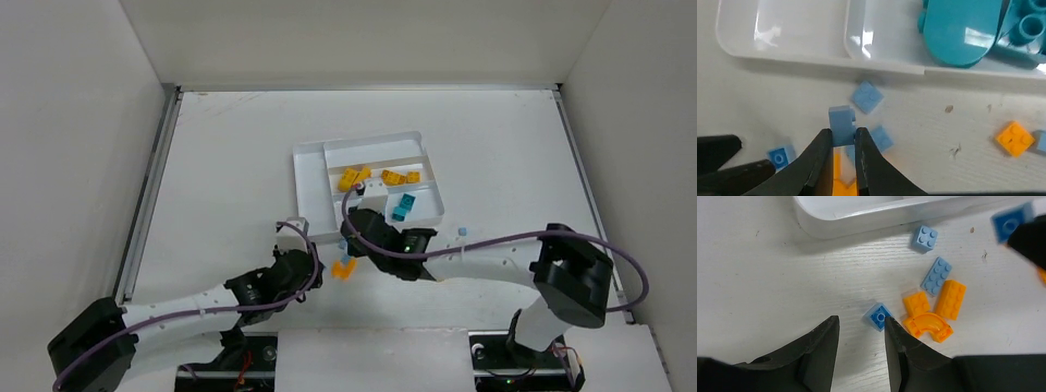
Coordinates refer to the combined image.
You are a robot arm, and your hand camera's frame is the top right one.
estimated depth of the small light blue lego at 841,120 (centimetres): 15
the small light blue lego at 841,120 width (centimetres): 1
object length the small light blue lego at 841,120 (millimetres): 17
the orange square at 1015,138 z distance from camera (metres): 0.19
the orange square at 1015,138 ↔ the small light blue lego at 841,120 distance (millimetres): 110
